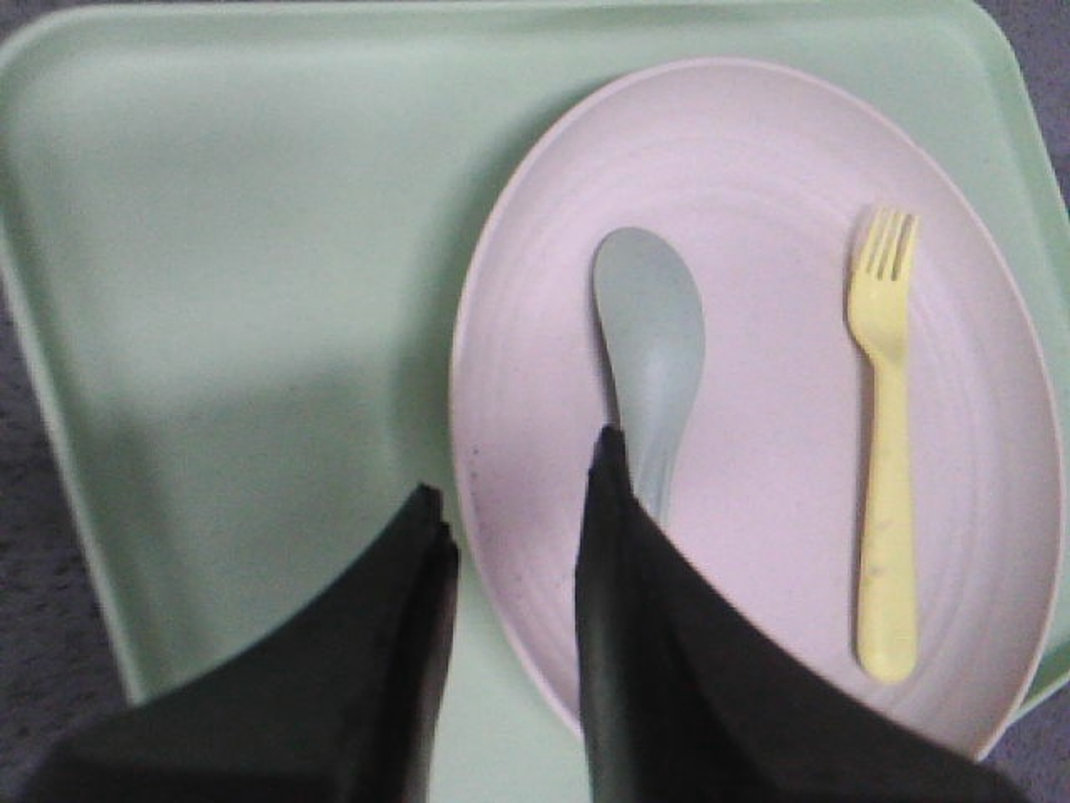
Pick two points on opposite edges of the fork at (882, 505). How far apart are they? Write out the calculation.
Actual size ≈ 15.7 cm
Edge pixels: (882, 208), (882, 681)
Apparent size = 681 − 208 = 473 px
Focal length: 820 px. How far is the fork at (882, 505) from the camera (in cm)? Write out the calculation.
Distance from the camera = focal length × actual size ÷ apparent size = 820 × 15.7 ÷ 473 = 27.2 cm
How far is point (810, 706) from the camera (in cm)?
7.0
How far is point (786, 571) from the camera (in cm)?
25.9
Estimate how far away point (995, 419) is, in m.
0.293
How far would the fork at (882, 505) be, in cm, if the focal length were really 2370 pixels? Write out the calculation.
Distance from the camera = focal length × actual size ÷ apparent size = 2370 × 15.7 ÷ 473 = 78.7 cm
